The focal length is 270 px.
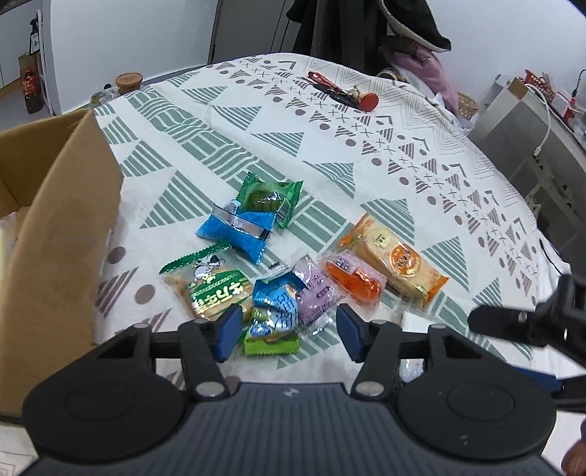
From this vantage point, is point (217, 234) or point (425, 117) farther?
point (425, 117)

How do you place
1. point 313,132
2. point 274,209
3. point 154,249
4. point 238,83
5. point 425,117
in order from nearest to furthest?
point 154,249
point 274,209
point 313,132
point 238,83
point 425,117

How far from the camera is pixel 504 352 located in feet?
0.721

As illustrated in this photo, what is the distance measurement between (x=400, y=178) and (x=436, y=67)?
0.518 m

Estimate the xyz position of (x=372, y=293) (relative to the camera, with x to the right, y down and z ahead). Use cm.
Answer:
(6.4, 3.9, 20.4)

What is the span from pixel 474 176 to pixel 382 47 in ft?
1.838

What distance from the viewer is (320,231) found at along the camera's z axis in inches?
10.14

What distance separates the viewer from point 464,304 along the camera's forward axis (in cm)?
23.7

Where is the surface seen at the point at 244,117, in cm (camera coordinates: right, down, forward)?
(-6.4, -17.6, 34.7)

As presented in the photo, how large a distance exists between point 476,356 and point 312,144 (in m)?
0.320

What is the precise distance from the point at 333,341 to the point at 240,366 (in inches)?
2.80

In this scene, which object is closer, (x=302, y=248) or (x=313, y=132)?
(x=302, y=248)

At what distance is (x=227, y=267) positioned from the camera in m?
0.193

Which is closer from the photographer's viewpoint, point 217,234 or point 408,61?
point 217,234

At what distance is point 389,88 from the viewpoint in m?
0.486

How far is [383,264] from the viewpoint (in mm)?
222

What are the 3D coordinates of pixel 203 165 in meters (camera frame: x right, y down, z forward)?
(-0.094, -0.086, 0.278)

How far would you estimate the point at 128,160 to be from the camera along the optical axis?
261 millimetres

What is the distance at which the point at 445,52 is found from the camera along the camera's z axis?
66.1 centimetres

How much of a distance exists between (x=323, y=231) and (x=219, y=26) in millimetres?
1572

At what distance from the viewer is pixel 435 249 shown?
273mm

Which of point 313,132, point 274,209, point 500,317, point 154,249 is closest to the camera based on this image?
point 500,317

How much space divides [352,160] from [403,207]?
0.302 ft
